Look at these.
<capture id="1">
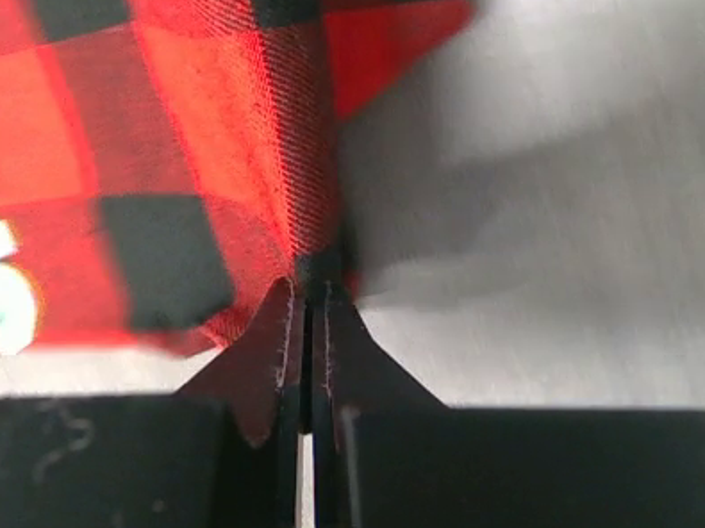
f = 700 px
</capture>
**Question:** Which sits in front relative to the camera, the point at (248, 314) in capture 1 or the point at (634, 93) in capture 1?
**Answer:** point at (634, 93) in capture 1

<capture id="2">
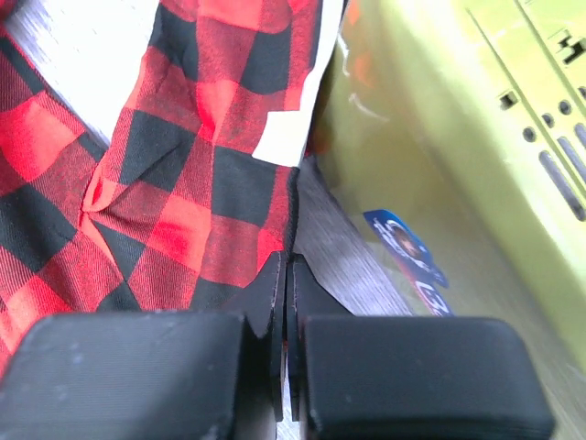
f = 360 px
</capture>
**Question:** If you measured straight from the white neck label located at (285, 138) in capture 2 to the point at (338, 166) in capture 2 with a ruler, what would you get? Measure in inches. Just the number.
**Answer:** 1.4

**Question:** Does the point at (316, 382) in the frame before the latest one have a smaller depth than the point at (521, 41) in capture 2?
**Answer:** Yes.

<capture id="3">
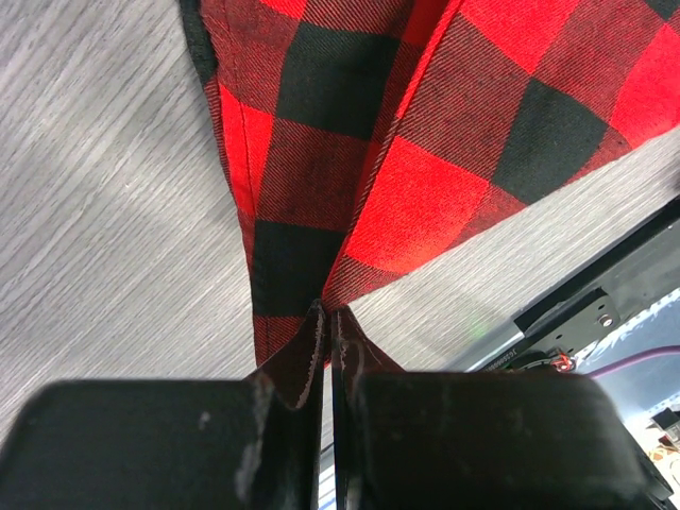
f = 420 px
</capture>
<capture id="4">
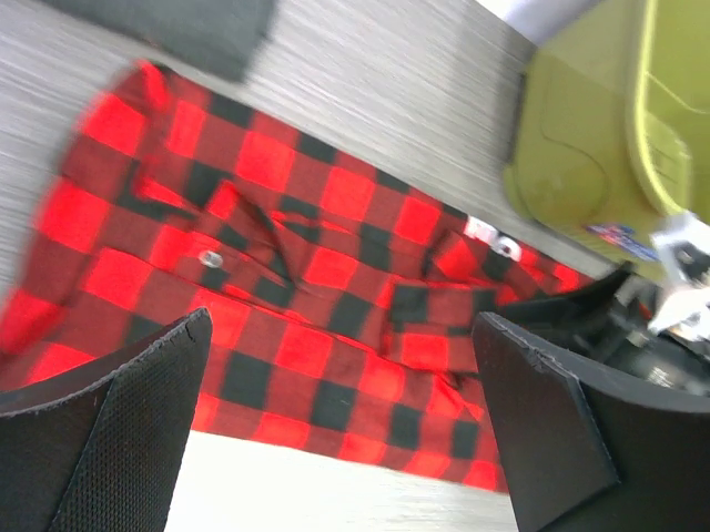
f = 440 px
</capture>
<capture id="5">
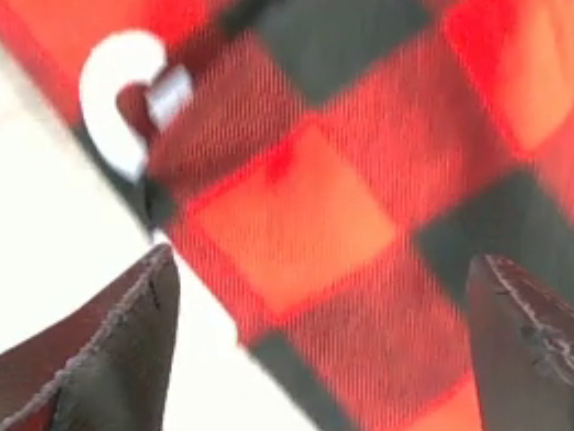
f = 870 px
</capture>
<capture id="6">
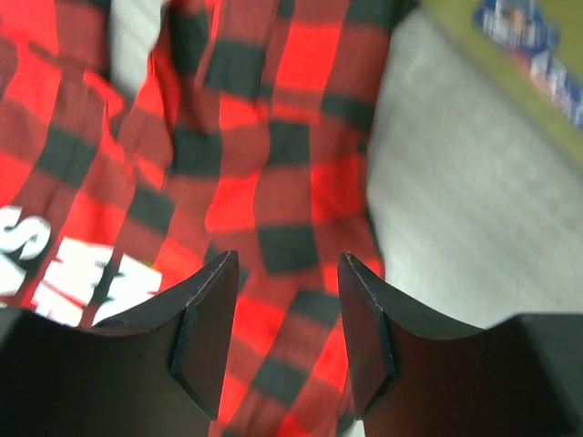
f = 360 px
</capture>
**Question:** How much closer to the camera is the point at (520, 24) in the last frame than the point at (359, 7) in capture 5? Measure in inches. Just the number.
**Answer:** 2.5

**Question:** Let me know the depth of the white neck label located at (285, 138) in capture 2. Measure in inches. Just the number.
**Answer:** 6.8

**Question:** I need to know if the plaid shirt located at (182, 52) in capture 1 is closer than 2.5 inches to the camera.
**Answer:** No.

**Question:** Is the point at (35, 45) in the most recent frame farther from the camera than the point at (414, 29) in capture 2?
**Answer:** Yes.

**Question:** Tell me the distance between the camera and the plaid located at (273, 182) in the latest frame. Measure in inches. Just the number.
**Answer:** 9.5

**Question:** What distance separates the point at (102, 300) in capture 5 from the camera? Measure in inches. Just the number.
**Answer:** 4.8

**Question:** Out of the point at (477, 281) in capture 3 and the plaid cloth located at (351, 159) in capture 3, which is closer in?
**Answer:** plaid cloth located at (351, 159) in capture 3

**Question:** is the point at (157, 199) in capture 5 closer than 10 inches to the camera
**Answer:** Yes.

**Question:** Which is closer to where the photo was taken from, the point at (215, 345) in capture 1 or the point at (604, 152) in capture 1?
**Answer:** point at (604, 152) in capture 1

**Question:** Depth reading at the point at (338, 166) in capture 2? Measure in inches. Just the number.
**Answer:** 6.0

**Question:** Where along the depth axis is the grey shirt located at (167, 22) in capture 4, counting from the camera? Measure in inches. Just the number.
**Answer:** 12.5

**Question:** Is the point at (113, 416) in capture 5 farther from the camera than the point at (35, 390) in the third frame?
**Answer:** No.

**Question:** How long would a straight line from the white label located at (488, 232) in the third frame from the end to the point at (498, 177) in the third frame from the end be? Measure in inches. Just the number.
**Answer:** 3.1

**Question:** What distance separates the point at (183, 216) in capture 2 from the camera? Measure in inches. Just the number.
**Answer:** 7.9

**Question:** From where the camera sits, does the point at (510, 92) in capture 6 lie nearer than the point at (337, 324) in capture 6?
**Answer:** Yes.

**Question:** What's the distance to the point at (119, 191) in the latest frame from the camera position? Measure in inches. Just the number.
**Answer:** 10.8

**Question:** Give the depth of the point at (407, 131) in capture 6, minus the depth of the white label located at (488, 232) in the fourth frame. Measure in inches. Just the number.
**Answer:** -9.1

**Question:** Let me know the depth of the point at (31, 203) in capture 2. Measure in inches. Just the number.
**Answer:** 7.5

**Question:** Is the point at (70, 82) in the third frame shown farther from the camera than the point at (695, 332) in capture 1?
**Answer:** No.

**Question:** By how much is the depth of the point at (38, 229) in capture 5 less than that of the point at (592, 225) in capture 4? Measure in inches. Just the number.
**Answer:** 8.9

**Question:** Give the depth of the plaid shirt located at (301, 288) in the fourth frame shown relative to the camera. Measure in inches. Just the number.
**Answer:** 14.5

